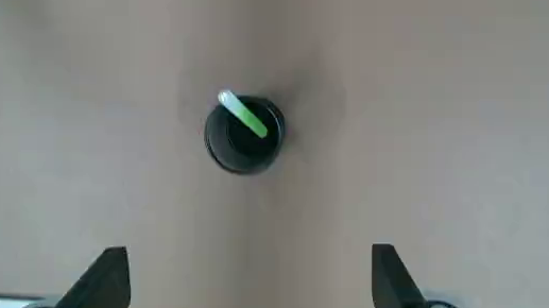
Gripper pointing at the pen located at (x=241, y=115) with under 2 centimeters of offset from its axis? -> Nope
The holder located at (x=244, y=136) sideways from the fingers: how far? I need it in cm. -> Left 3.4 centimeters
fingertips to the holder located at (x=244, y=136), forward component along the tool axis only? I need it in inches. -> Roughly 15.0 inches
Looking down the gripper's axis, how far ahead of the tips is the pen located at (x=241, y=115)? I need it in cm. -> Roughly 30.6 centimeters
